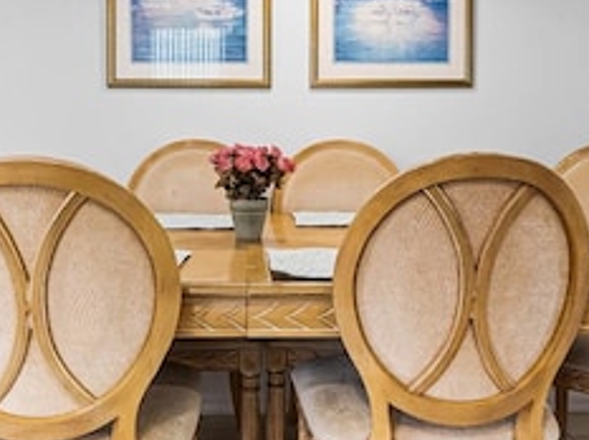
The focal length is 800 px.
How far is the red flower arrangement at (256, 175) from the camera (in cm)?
210.4
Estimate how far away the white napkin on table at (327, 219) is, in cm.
250.6
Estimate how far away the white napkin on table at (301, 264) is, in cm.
173.1
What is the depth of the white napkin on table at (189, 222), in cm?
245.1
